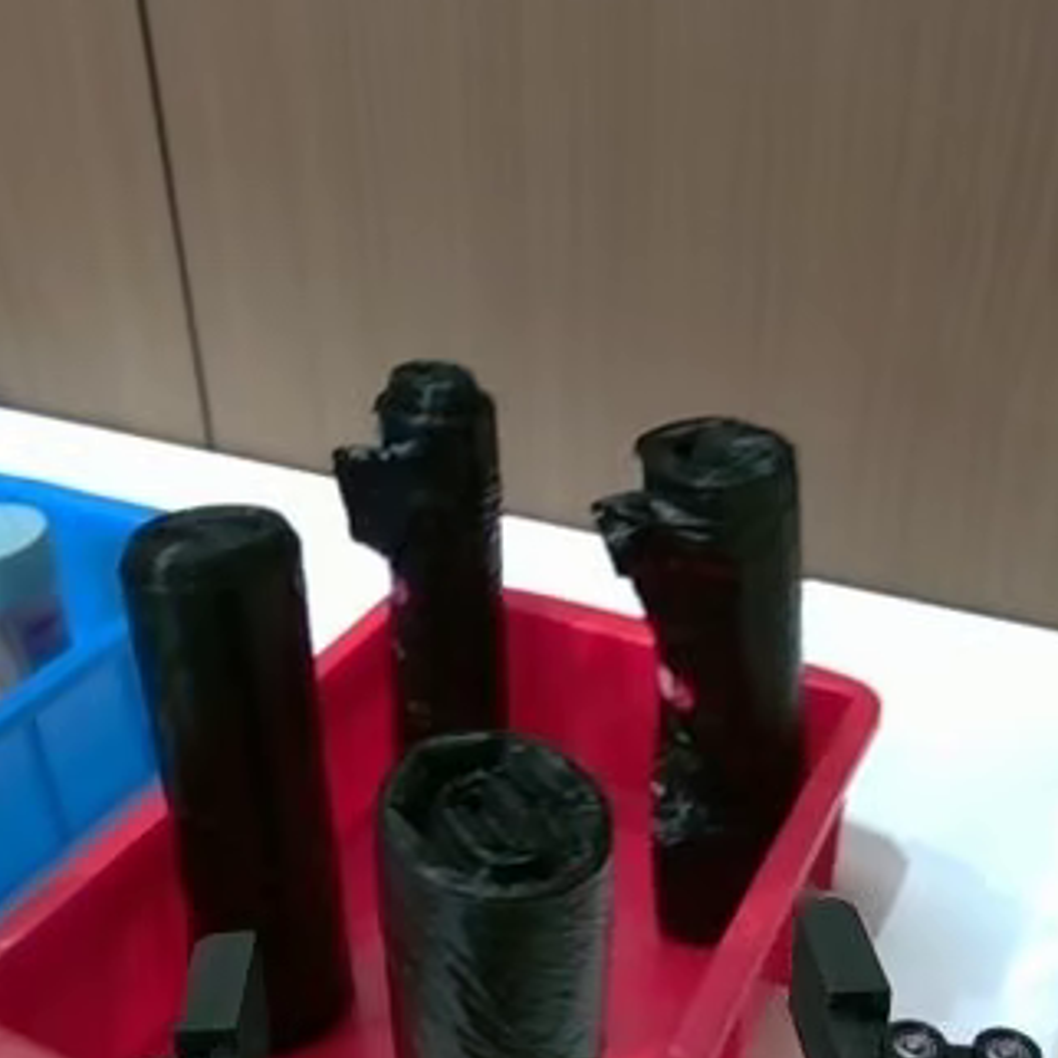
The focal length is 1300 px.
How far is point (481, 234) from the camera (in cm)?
61.5
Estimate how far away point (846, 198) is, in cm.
53.0
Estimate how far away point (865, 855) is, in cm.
45.0
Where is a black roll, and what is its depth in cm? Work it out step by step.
Location: (215, 579)
Opposite edges: (166, 786), (322, 768)
Apparent span = sqrt((322 - 166)^2 + (786 - 768)^2) = 157 px
True span: about 4.0 cm
Depth = focal length * true span / apparent span = 1300 * 4.0 / 157 = 33.1 cm
